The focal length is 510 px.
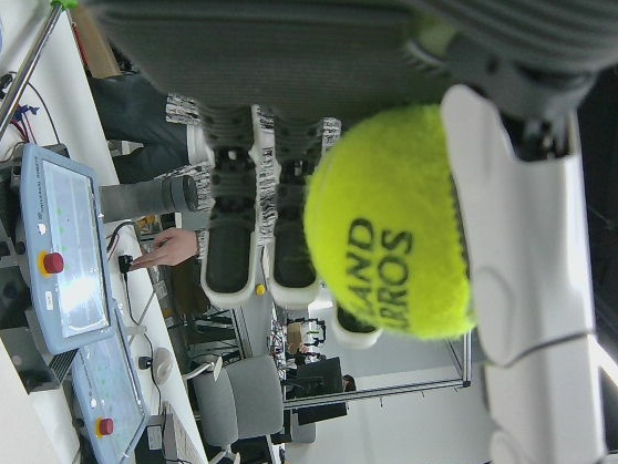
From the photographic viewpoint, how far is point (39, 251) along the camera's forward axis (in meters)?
0.694

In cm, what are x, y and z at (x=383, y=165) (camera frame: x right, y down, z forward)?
(1.5, -1.3, 10.3)

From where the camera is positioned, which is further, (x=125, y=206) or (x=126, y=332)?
(x=126, y=332)

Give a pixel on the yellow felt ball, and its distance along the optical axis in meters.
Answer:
(389, 225), 0.104 meters

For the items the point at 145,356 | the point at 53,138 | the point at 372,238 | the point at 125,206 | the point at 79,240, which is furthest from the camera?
the point at 145,356

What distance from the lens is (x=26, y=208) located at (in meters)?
0.683

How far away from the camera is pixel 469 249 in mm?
81

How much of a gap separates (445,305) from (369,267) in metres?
0.018

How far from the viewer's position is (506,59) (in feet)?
0.218

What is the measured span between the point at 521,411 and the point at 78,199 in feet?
2.837

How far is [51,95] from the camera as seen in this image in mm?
1012

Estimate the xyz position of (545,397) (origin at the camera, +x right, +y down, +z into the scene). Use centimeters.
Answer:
(3.5, 2.5, 7.7)

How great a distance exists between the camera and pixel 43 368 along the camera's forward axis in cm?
73.7

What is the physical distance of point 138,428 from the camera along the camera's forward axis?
1073mm

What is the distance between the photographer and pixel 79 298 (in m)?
0.787

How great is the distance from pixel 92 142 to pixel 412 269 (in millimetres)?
1214

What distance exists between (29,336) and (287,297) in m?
0.662

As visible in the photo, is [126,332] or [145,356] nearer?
[126,332]
